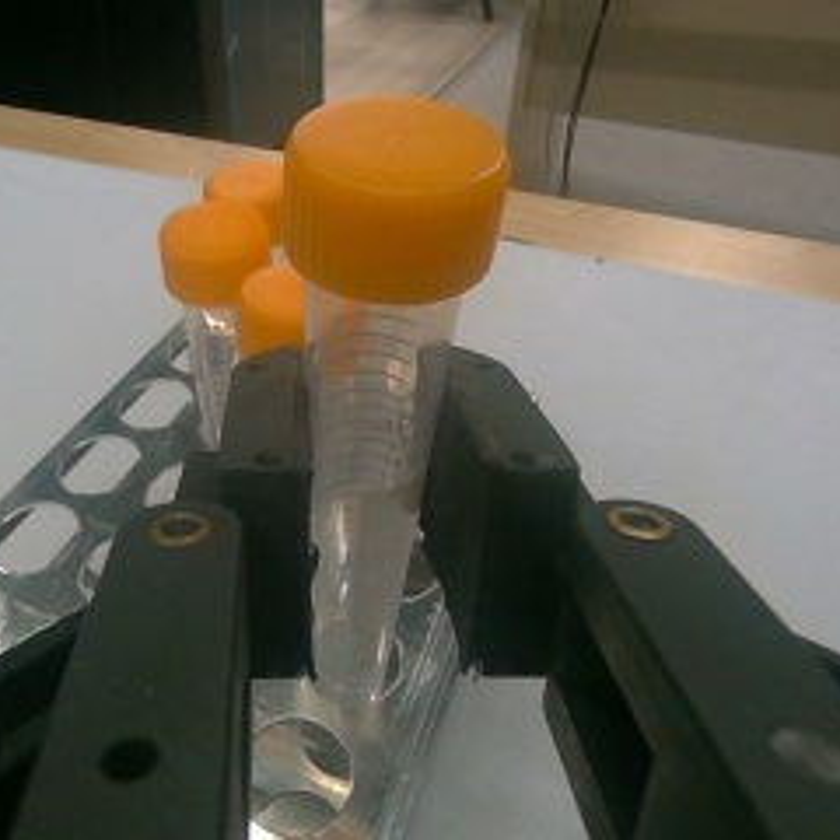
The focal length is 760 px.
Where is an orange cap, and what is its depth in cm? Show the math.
Pixel: (211, 236)
Endpoints: (162, 255), (267, 255)
Span in the image = 267 - 162 = 105 px
Physical span ≈ 1.9 cm
Depth = focal length · physical span / span in the image = 760 · 1.9 / 105 = 13.8 cm
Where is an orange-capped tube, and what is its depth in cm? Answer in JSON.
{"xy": [397, 162], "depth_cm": 6.1}
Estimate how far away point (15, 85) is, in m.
1.308
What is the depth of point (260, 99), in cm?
177.2
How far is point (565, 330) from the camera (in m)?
0.335
